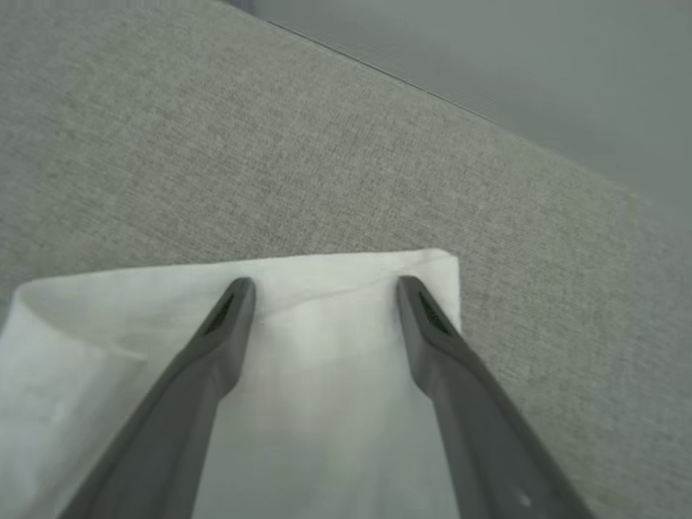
- Could you check if the point at (514, 274) is closer to the camera than 300 mm?
= Yes.
- What's the depth to the point at (428, 119)? Report lengths in millimeters.
= 136
- Work out how much farther the point at (624, 39) lies from the camera than the point at (149, 144) does. Report lengths in millimeters.
= 186
- From the point at (624, 39), how far is the point at (475, 373)? Report lengths in millimeters.
= 344
- Quick one: depth of the point at (475, 373)? Report lengths in millimeters.
= 76
- Depth reading at the point at (266, 100)? Report lengths in millimeters.
= 118
